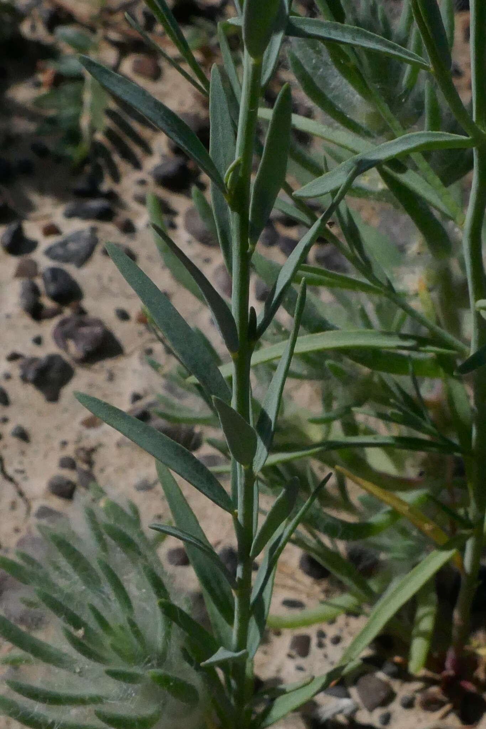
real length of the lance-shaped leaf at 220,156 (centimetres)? Approx. 4.3 cm
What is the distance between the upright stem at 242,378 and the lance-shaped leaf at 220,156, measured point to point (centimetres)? Approx. 4.0 cm
